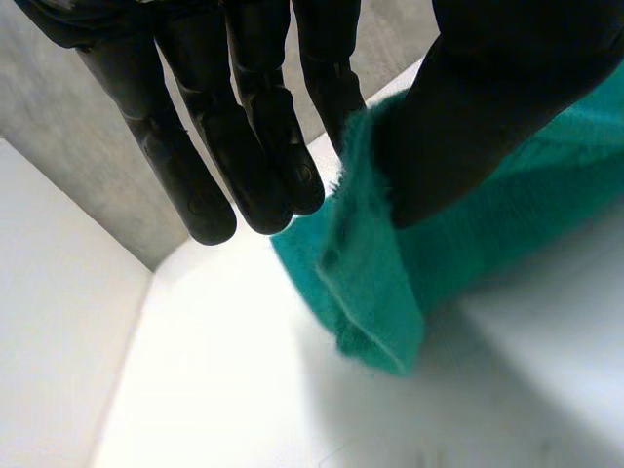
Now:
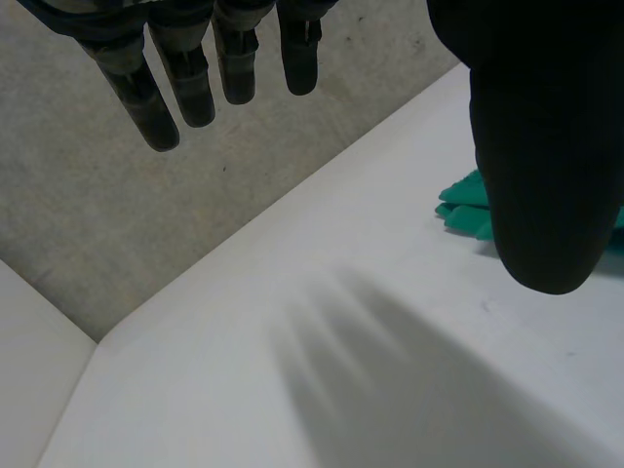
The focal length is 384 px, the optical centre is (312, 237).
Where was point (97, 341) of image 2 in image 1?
[151, 270]
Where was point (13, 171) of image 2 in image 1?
[66, 102]
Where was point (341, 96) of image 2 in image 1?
[393, 19]
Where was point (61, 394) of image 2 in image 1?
[130, 314]
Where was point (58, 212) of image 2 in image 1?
[111, 144]
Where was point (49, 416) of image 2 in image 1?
[123, 332]
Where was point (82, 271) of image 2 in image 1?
[135, 203]
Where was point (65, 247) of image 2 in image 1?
[119, 179]
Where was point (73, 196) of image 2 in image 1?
[124, 128]
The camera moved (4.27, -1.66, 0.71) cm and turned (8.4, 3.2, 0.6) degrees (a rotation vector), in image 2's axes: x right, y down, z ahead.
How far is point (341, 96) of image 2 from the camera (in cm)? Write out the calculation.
Same point in image 1: (393, 19)
Lens distortion: small
Without the rotation = (393, 19) rotated by (-8.4, -3.2, -0.6) degrees = (364, 89)
Disparity in x = 364 - 341 = 23 px
Pixels from centre = 364 - 312 = 52 px
Depth = (focal length · move right - pixels from centre · move ahead) / disparity = (384 · 4.27 - 52 · 0.71) / 23 = (1639.68 - 36.92) / 23 = 1602.76 / 23 = 69.7 cm
